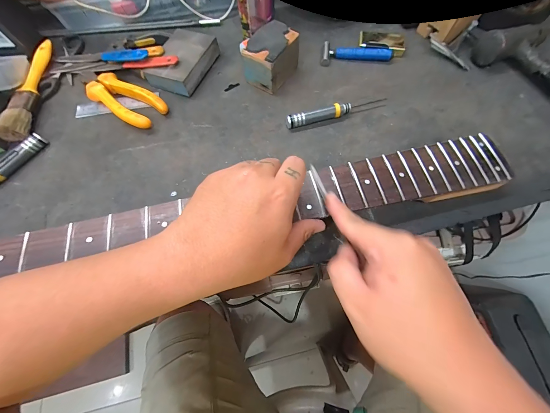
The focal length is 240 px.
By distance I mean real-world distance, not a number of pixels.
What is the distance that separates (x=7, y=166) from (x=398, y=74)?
1.796ft

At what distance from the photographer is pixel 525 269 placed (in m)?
0.712

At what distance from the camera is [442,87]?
0.345 meters

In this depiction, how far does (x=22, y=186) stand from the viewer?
304 millimetres

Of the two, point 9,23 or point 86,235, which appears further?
point 9,23

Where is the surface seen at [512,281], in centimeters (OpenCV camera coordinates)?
(75.3, 23.6, 74.5)

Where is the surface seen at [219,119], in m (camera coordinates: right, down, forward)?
(-0.078, -0.124, 0.334)

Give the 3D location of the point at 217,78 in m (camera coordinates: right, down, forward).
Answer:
(-0.089, -0.196, 0.361)

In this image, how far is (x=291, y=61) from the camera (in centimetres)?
34.1

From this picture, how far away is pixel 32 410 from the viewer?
0.801 meters

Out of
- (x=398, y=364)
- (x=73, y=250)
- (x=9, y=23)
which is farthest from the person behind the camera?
(x=9, y=23)

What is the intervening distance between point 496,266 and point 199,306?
962mm

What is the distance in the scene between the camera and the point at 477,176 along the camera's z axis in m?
0.262

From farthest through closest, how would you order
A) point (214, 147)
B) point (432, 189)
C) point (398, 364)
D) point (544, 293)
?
1. point (544, 293)
2. point (214, 147)
3. point (432, 189)
4. point (398, 364)

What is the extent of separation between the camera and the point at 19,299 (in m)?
0.170

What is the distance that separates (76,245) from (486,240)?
33.64 inches

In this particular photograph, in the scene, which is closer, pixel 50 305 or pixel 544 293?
pixel 50 305

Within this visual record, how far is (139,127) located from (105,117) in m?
0.069

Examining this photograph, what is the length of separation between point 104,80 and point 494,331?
1074 mm

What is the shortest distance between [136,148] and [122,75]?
0.132m

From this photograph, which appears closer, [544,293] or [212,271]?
[212,271]

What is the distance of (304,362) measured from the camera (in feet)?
2.819

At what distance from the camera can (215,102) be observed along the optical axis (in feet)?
1.135
